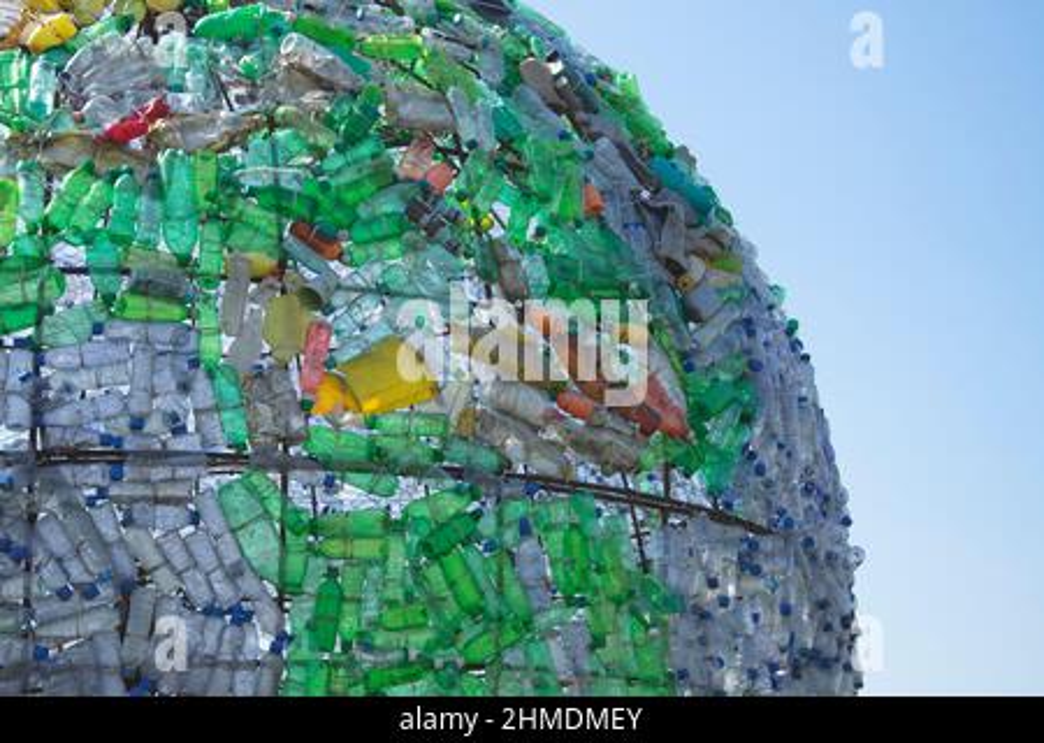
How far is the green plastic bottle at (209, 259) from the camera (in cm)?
1137.5
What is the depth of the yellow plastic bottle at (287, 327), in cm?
1128.1
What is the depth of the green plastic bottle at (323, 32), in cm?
1275.8
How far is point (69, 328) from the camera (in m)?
11.164
